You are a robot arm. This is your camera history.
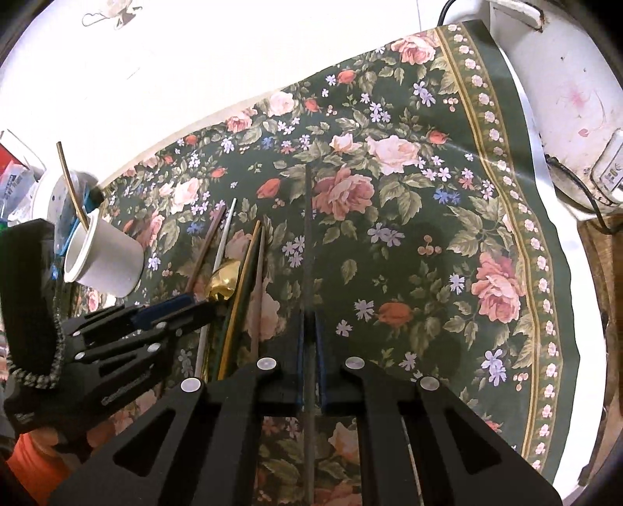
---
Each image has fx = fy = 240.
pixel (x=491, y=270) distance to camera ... 14.6cm
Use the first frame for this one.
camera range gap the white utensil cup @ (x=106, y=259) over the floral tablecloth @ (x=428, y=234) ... 3.8cm
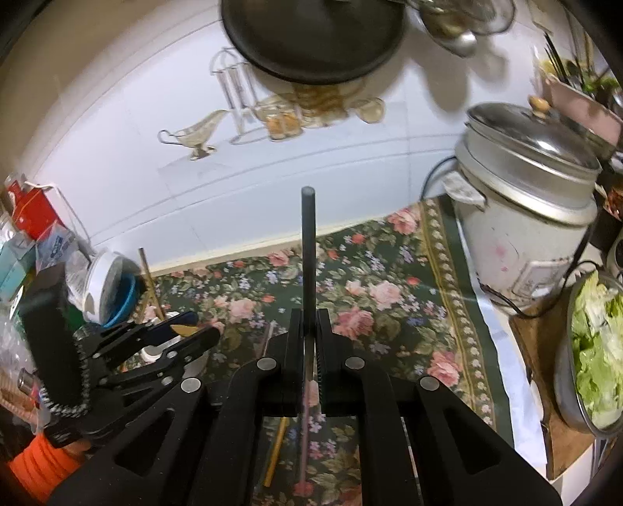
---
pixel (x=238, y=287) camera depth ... 47.9cm
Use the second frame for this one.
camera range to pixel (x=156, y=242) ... 48.9cm
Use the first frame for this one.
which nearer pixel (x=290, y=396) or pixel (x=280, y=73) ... pixel (x=290, y=396)
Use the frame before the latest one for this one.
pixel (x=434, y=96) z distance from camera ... 17.2cm
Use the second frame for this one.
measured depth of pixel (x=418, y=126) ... 32.4cm
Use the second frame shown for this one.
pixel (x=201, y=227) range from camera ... 46.7cm
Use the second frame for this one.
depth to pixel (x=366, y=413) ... 5.6cm
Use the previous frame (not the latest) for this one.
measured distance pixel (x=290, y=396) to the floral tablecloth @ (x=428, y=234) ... 15.9cm
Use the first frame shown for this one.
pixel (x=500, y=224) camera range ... 15.4cm
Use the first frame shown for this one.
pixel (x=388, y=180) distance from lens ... 20.5cm
